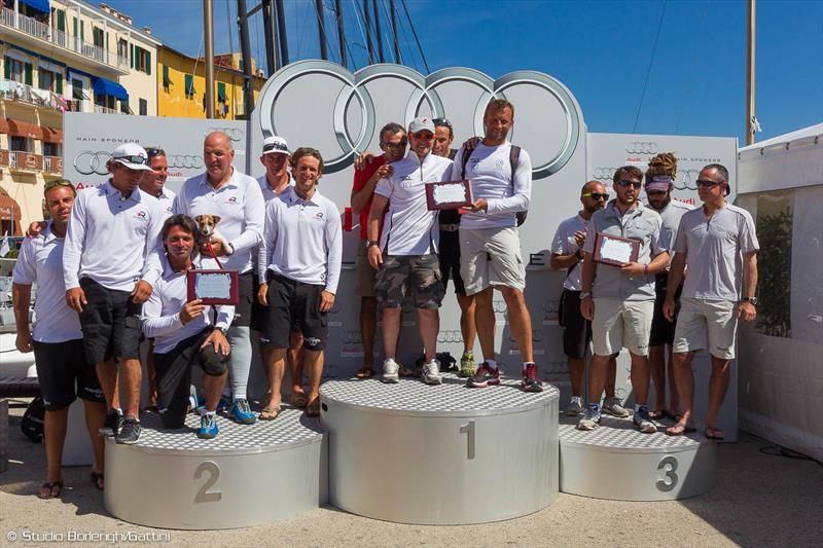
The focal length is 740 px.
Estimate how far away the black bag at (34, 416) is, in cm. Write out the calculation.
Edge pixels: (35, 396), (33, 443)
Physical size ≈ 38.0 cm
Size in the image = √((35 - 33)² + (443 - 396)²) = 47 px
Distance from the camera = focal length · physical size / size in the image = 740 · 38.0 / 47 = 598.3 cm
